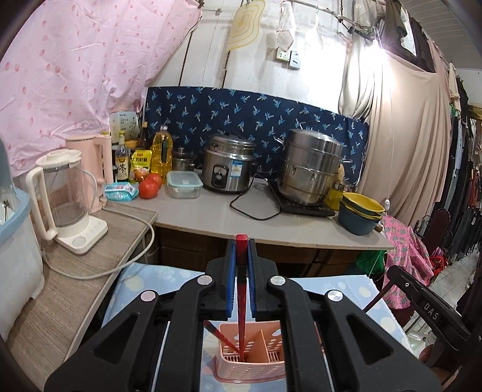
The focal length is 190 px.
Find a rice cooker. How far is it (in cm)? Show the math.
Location: (227, 168)
Edges: (223, 192), (232, 136)
Apparent size = √((232 − 223)² + (192 − 136)²) = 57 px
Real size ≈ 26.2 cm
Distance = focal length × real size / apparent size = 190 × 26.2 / 57 = 87.3 cm
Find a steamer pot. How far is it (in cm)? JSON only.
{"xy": [310, 168], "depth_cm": 73.8}
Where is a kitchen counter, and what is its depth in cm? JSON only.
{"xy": [228, 217], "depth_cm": 68.5}
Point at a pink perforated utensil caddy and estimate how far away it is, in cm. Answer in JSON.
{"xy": [252, 354], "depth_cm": 22.0}
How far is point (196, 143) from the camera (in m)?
1.086
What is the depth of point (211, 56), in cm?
94.0
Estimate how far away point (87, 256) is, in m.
0.306
